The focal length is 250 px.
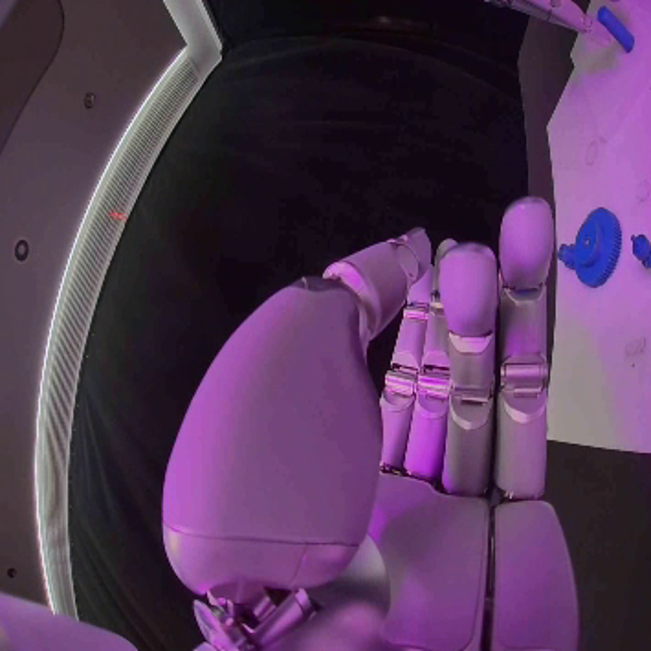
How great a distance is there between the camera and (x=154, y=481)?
67.9 centimetres

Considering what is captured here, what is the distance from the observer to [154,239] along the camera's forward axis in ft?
3.05

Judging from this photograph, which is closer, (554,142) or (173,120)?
(554,142)

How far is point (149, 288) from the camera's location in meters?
0.88

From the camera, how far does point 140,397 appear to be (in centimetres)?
79.3

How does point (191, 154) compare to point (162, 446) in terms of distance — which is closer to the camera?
point (162, 446)

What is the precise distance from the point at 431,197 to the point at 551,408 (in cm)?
58.5

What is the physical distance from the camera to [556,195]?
208 millimetres

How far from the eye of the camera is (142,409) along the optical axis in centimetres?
78.0

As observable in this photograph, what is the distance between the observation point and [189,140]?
1.02 metres

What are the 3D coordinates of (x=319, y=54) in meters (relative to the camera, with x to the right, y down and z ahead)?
(-0.053, -0.941, 0.855)

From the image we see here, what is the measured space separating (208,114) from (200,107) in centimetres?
12.4

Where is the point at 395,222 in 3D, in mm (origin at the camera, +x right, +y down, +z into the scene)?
(189, -229, 656)

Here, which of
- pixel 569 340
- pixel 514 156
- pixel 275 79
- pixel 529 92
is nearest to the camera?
pixel 569 340

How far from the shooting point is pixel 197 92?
44.25 inches

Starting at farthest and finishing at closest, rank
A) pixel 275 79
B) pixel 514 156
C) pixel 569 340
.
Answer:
pixel 275 79, pixel 514 156, pixel 569 340

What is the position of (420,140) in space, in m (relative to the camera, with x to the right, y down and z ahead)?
(0.286, -0.468, 0.668)

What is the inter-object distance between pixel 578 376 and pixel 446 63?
39.05 inches

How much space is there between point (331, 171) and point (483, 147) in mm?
486

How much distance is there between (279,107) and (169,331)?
79.5 centimetres

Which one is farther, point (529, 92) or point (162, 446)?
point (162, 446)

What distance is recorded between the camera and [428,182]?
0.65 metres

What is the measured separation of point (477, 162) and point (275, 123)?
2.397ft
